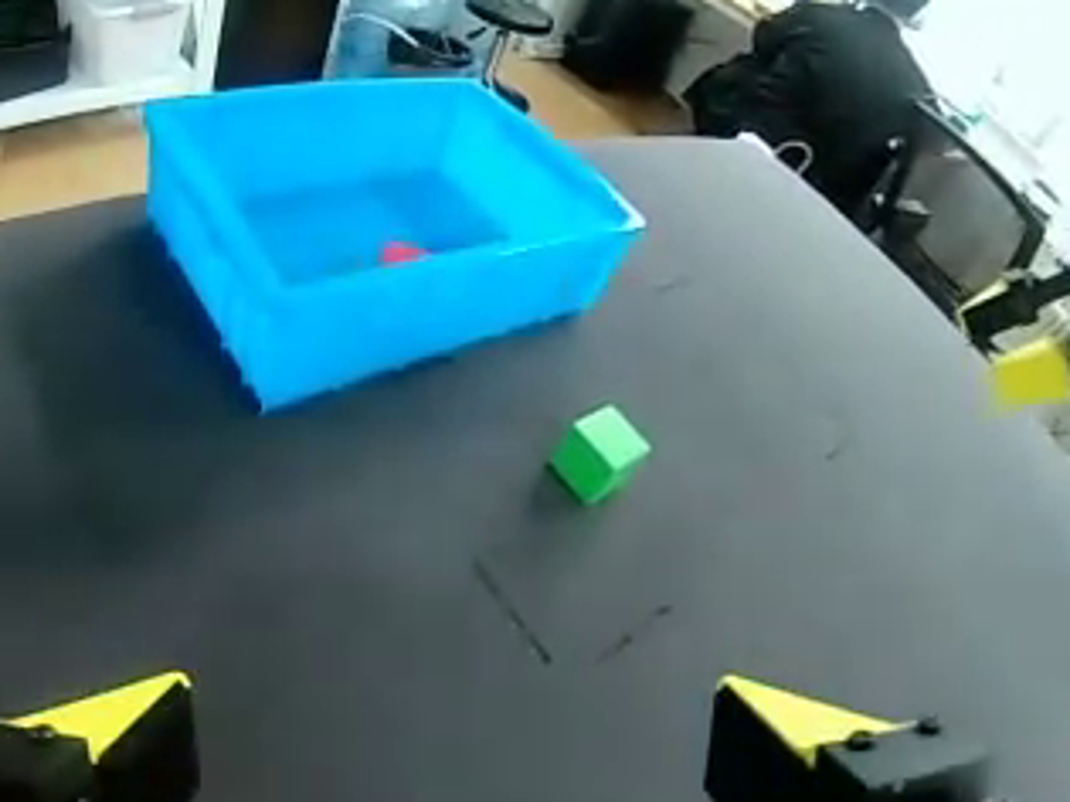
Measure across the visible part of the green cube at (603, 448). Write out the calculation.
Physical size ~ 4.1 cm
Endpoints: (567, 485), (629, 423)
Apparent size = sqrt((629 - 567)**2 + (485 - 423)**2) = 88 px
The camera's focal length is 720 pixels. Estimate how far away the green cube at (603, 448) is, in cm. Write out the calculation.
Distance = focal length * physical size / apparent size = 720 * 4.1 / 88 = 33.5 cm
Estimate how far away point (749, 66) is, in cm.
167.2
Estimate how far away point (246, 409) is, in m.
0.31
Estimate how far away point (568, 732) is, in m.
0.25
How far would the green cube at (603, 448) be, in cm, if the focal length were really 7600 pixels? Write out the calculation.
Distance = focal length * physical size / apparent size = 7600 * 4.1 / 88 = 354.1 cm
